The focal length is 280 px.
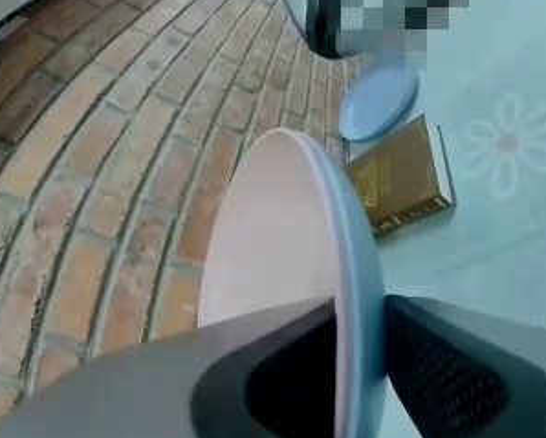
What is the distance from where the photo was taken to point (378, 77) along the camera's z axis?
2.079ft

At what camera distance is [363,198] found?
1.622 feet

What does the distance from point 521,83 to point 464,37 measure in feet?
0.706

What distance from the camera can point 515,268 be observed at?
0.254 metres

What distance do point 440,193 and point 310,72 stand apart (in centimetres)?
59.8

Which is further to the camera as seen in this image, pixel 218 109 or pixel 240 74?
pixel 240 74

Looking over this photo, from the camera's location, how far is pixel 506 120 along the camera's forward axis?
0.295m

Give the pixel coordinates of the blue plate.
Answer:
[382,101]

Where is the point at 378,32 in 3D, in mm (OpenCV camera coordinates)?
(32, -62, 74)

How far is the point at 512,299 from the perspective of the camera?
25.0cm

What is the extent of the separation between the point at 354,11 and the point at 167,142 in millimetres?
442

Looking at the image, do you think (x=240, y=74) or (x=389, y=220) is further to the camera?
(x=240, y=74)

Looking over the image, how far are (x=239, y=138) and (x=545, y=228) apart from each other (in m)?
0.522

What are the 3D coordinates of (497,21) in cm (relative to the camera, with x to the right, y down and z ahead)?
(40.8, -37.6, 32.4)

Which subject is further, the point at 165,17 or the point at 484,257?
the point at 165,17

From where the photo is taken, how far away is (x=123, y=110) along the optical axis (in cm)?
44.0

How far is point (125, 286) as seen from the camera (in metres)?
0.370

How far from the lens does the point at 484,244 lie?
0.984 ft
